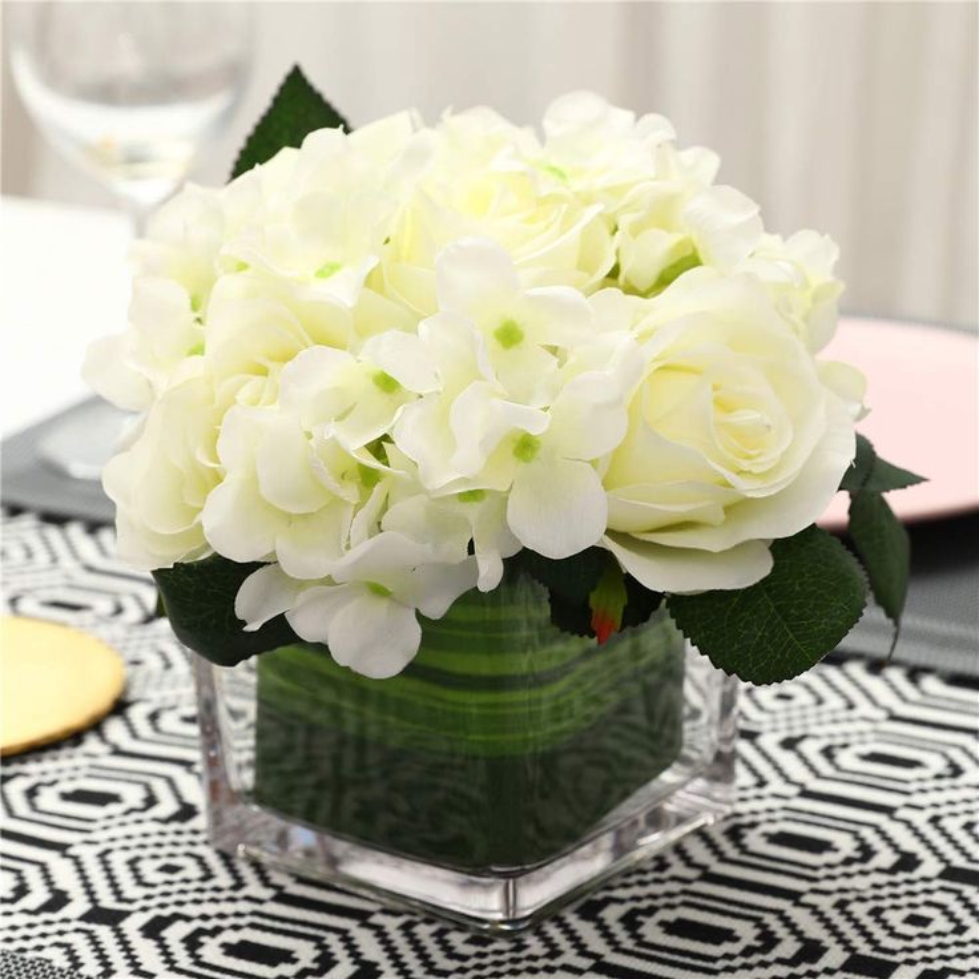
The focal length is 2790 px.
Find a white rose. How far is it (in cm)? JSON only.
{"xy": [721, 440], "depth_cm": 70.2}
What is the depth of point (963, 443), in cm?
102.8
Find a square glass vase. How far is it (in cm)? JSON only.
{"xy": [470, 760], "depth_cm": 74.9}
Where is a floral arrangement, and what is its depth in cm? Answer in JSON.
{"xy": [492, 395], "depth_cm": 68.2}
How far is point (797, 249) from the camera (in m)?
0.772
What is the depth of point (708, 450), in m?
0.699
